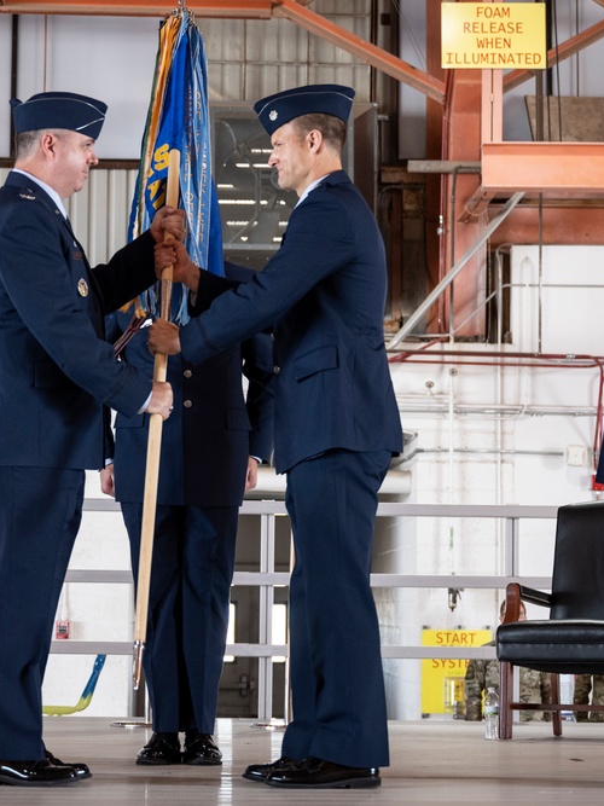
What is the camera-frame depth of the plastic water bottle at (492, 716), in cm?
534.4
